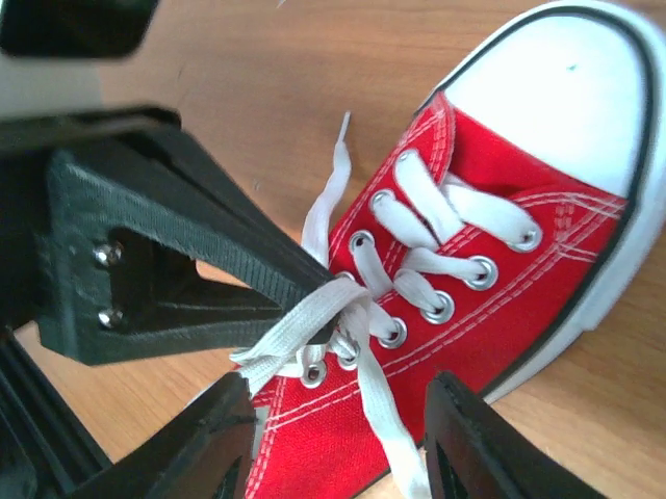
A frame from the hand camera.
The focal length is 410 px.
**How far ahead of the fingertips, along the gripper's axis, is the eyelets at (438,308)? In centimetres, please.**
3.0

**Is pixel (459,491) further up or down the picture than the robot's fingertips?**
down

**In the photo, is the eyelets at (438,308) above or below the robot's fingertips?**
above

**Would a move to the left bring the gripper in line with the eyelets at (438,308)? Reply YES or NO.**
NO

